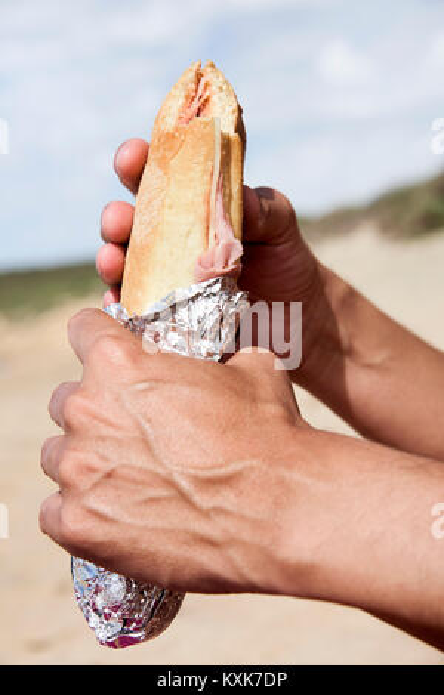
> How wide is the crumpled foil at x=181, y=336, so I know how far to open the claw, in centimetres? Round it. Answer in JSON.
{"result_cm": 5}
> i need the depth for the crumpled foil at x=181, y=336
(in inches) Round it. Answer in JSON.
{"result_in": 19}
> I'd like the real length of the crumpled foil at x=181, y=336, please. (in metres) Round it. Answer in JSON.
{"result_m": 0.14}
